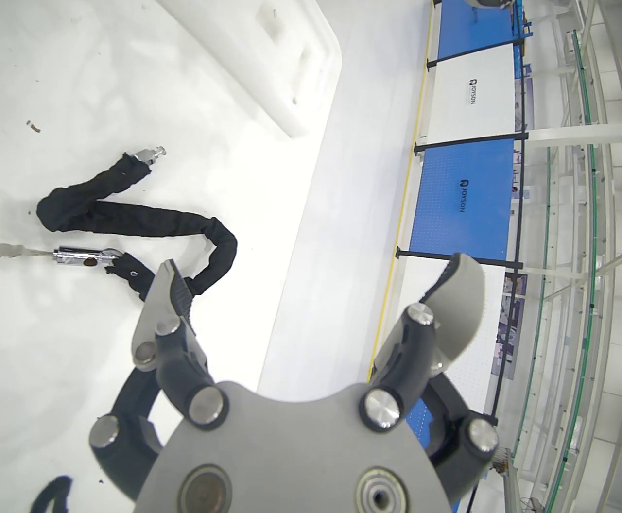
3D dist the spot at <364, 282> to the chrome barrel at <78, 255>: 2.17 metres
depth at the spot at <130, 103>: 0.24 metres
Distance (the spot at <169, 174>, the spot at <130, 103>): 0.08 metres
